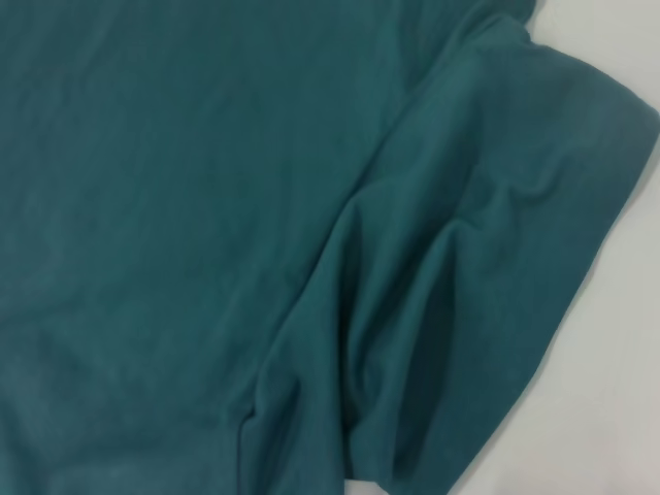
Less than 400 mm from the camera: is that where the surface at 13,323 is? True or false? True.
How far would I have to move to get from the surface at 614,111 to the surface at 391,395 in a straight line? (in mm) About 147 mm.
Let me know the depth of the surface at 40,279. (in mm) About 242 mm.
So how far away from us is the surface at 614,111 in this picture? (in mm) About 257 mm.
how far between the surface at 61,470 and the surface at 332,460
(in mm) About 96 mm.
